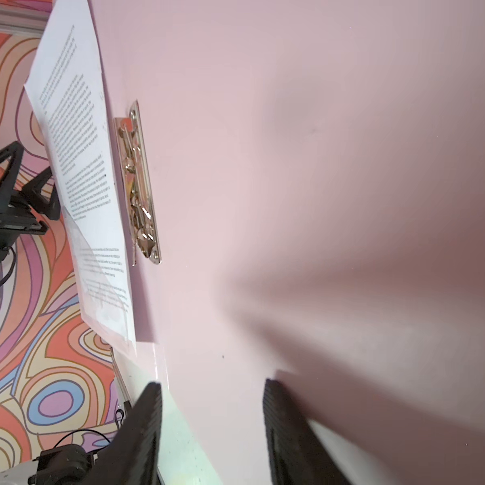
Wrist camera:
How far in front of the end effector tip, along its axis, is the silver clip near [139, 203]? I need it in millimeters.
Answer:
107 mm
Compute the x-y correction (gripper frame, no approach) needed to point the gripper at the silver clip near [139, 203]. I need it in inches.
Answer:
left: 1.7 in, then up: 1.2 in
